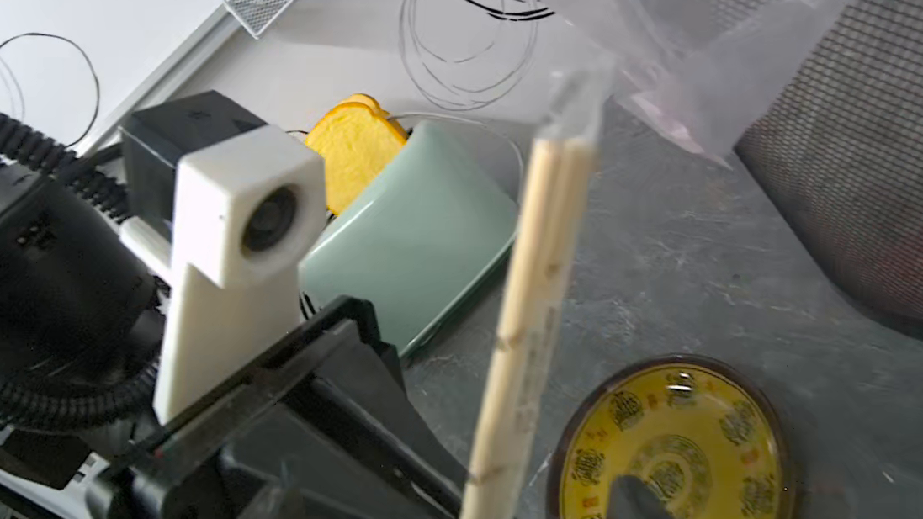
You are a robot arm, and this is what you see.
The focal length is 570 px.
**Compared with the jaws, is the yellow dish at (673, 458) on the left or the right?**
Right

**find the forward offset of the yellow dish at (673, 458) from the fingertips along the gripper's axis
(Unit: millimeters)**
Around 172 millimetres

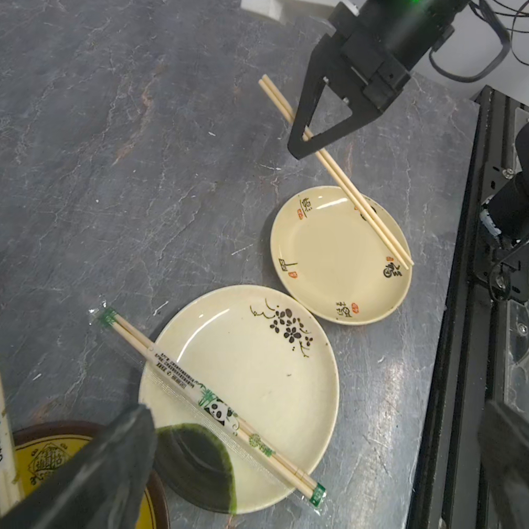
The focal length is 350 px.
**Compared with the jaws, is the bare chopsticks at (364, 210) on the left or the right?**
Right

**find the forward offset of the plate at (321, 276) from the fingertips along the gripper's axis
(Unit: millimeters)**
Around 229 millimetres

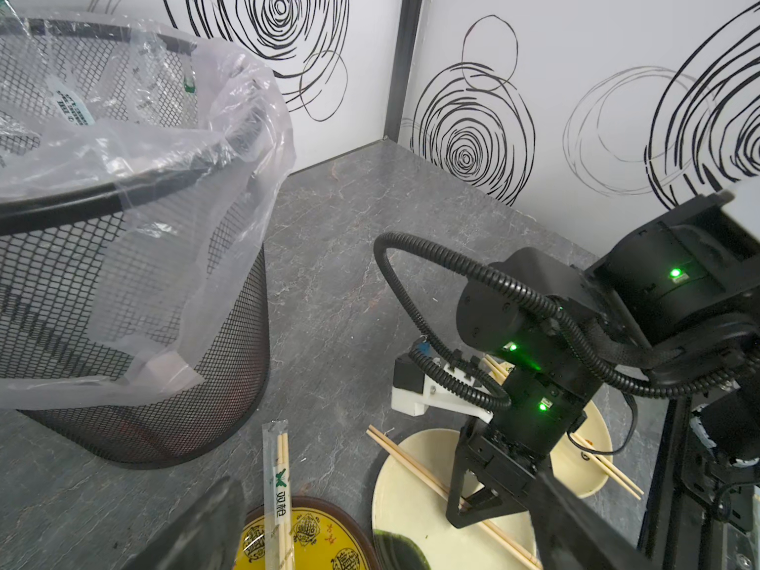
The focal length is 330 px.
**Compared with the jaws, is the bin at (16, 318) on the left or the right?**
Left

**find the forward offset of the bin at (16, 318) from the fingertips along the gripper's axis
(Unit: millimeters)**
Around 57 millimetres

